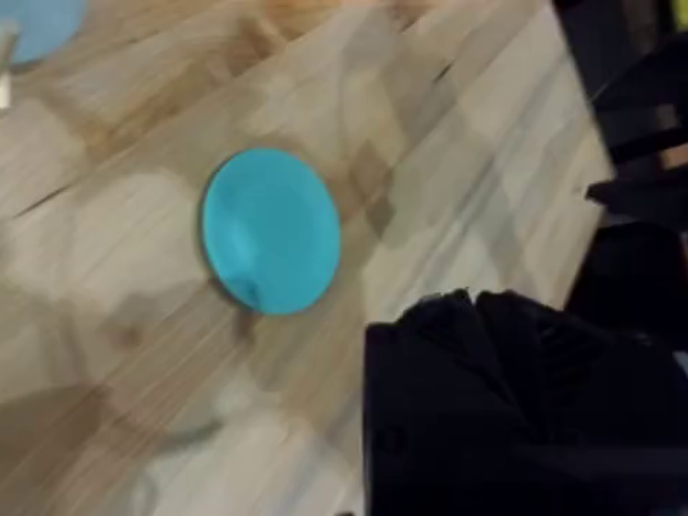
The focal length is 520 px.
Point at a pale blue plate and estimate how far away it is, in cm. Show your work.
Location: (268, 222)
Endpoints: (271, 149), (271, 313)
Size in the image = 313 - 149 = 164 px
True size ≈ 11.4 cm
Depth = focal length · true size / size in the image = 520 · 11.4 / 164 = 36.1 cm
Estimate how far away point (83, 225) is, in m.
0.282
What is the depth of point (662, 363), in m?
0.149
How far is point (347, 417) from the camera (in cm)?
39.9
